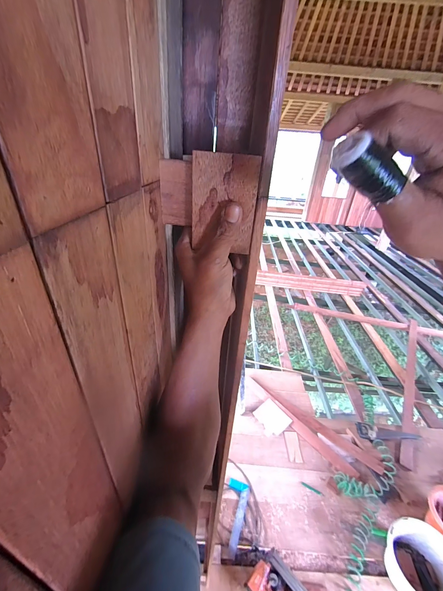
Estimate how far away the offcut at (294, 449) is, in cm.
156.8
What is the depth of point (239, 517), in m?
1.226
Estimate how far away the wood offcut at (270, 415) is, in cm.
172.0
